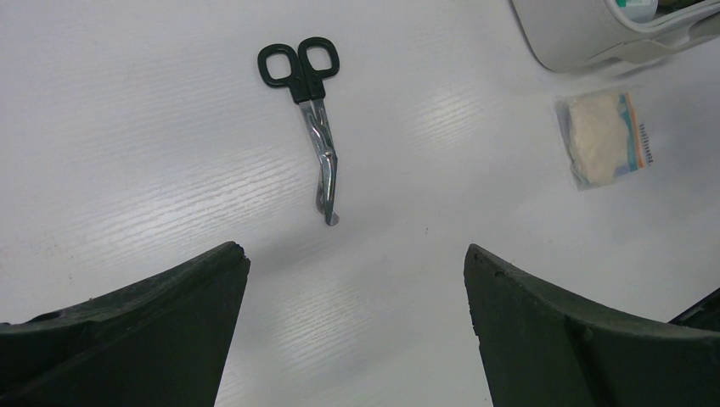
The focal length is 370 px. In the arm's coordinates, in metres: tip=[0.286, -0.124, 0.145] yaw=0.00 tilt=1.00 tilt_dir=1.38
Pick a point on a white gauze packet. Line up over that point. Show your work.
White gauze packet: at (601, 127)
Going straight down, the gripper lands at: (310, 243)
Error right in the picture ≈ 0.286 m
Error up in the picture ≈ 0.114 m
Picture right, in the arm's axes = (cos(yaw), sin(yaw)) = (cos(0.00), sin(0.00)) = (1.000, 0.000)
Picture up, in the arm's axes = (-sin(yaw), cos(yaw)) = (0.000, 1.000)
Move = error right × picture right + error up × picture up = 0.286 × (1.000, 0.000) + 0.114 × (0.000, 1.000) = (0.286, 0.114) m
Goal = tip + move = (0.286, -0.124) + (0.286, 0.114) = (0.572, -0.010) m
Distance to move = √(0.286² + 0.114²) = 0.308 m
Lined up already (within 0.02 m)? 0.308 ≥ 0.02, so no
